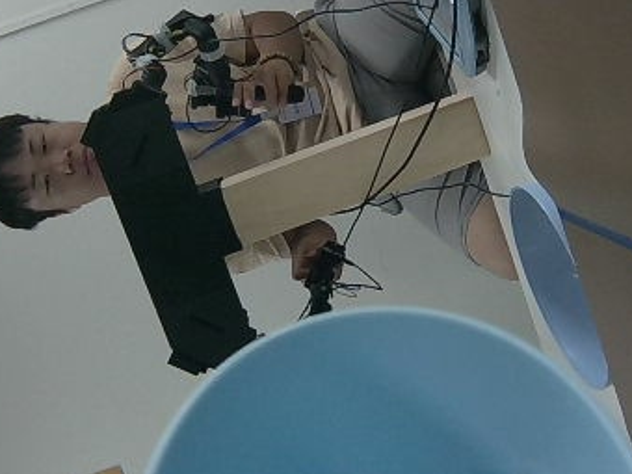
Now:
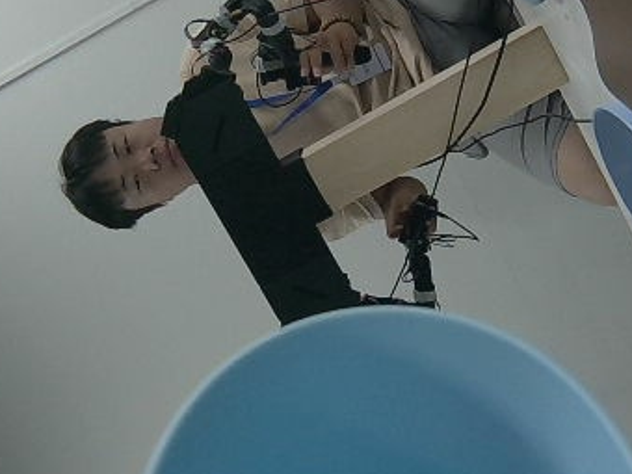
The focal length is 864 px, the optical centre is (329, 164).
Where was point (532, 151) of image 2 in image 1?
[445, 216]
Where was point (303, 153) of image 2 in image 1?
[222, 183]
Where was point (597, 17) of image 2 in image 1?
[530, 101]
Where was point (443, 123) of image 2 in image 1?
[365, 175]
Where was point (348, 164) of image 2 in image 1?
[265, 201]
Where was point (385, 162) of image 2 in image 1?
[302, 204]
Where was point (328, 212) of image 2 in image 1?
[237, 246]
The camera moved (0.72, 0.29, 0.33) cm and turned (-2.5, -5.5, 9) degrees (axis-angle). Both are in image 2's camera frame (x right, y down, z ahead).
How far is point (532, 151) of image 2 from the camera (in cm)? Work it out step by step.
In image 1: (445, 216)
Lens distortion: small
Corrected for the turn = (445, 216) rotated by (2.5, 5.5, -9) degrees = (534, 153)
Shift in x = 534 - 532 = 2 px, too small to triangulate
Estimated depth: about 146.8 cm
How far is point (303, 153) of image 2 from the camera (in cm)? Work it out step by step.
In image 1: (222, 183)
Lens distortion: small
Corrected for the turn = (222, 183) rotated by (2.5, 5.5, -9) degrees = (306, 155)
Shift in x = 306 - 303 = 3 px, too small to triangulate
Estimated depth: about 126.5 cm
